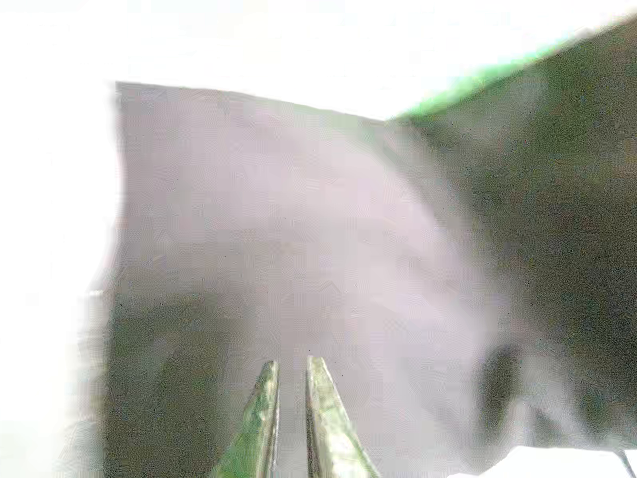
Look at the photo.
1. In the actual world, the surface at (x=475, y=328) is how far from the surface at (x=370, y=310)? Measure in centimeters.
Roughly 7.6 centimeters in a straight line.
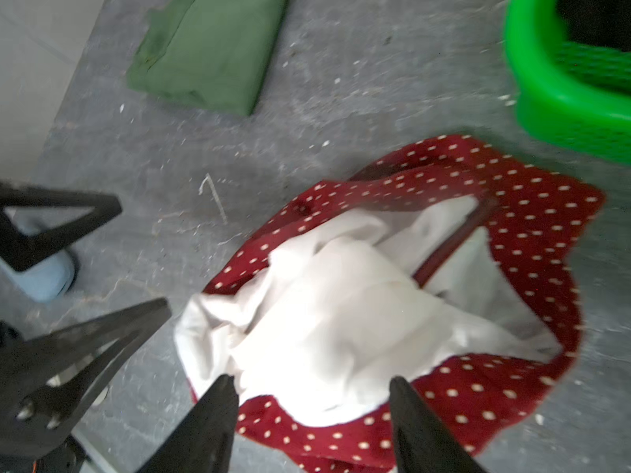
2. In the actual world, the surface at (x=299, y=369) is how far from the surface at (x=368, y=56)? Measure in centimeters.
Roughly 29.7 centimeters in a straight line.
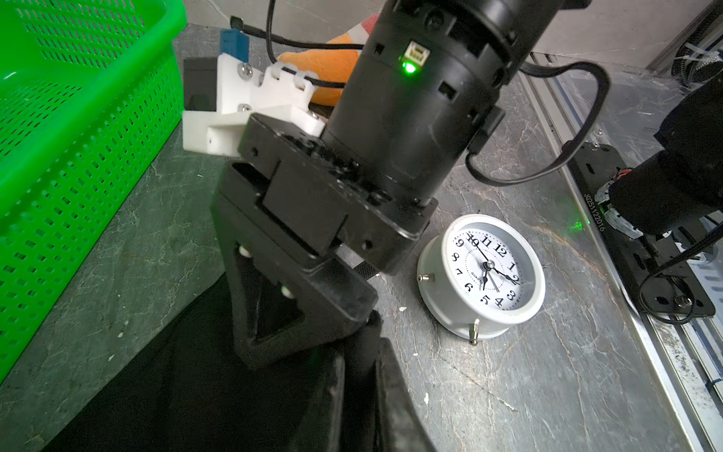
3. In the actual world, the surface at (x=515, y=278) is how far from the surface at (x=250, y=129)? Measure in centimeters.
Roughly 20.1 centimeters in a straight line.
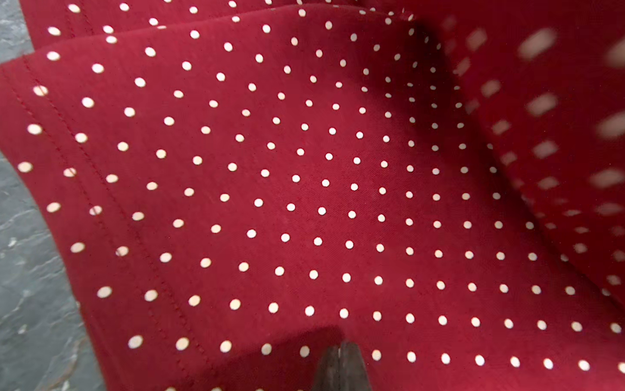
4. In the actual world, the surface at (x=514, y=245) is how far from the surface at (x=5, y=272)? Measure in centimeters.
Roughly 17.9 centimeters in a straight line.
